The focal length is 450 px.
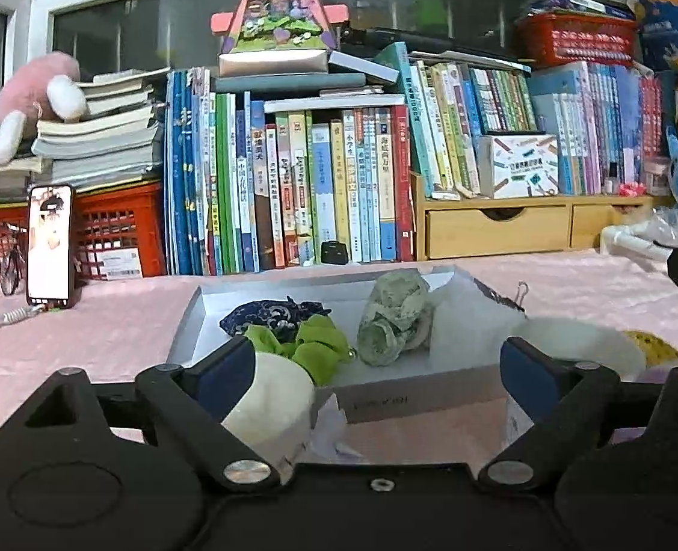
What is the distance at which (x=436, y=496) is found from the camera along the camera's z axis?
59mm

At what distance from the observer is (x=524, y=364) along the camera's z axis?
0.111 metres

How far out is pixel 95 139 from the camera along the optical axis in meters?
0.522

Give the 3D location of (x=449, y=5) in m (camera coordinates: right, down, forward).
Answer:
(0.218, -0.553, 0.784)

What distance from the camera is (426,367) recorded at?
351mm

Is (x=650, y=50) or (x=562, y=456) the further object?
(x=650, y=50)

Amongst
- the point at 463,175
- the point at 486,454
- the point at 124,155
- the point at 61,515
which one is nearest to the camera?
the point at 61,515

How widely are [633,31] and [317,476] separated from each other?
87.3 centimetres

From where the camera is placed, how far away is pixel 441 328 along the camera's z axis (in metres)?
0.328

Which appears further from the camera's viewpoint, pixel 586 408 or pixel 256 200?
pixel 256 200

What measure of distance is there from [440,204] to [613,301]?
0.276m

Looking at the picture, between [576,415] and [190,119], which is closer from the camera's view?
[576,415]

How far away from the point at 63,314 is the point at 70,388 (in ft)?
1.628

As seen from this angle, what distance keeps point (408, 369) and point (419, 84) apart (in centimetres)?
45.9

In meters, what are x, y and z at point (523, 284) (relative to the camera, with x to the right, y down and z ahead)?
(0.225, 0.013, 0.519)

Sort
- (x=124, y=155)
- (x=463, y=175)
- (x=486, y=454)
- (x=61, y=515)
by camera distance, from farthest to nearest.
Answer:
(x=463, y=175), (x=124, y=155), (x=486, y=454), (x=61, y=515)

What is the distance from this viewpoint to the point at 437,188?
0.658m

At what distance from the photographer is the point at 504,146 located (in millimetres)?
609

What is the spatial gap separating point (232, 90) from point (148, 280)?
0.282 metres

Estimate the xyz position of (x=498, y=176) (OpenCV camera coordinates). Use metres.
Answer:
(0.233, -0.144, 0.620)

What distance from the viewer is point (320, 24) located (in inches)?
24.24

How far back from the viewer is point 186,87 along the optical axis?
541 millimetres

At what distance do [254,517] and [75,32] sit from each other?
101.5 cm
